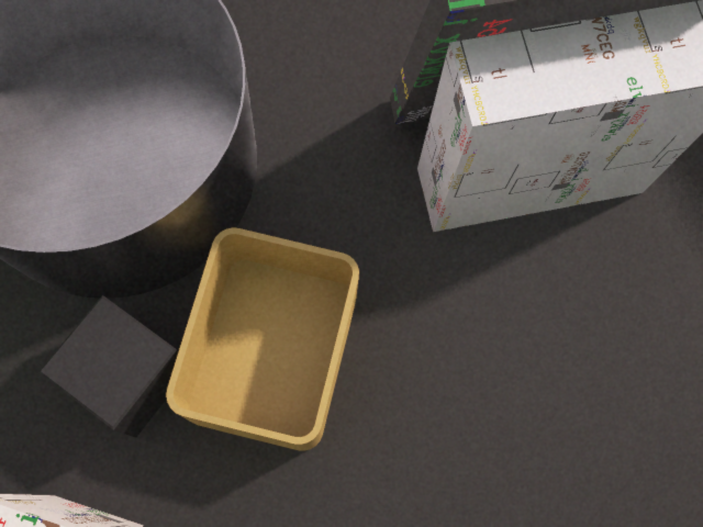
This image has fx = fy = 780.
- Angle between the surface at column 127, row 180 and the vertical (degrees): 90
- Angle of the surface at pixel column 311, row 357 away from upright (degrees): 90
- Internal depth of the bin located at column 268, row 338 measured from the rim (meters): 0.039
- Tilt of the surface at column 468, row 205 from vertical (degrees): 0
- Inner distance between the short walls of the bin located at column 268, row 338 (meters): 0.080
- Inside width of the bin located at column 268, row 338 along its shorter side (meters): 0.061
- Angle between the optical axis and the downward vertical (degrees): 17
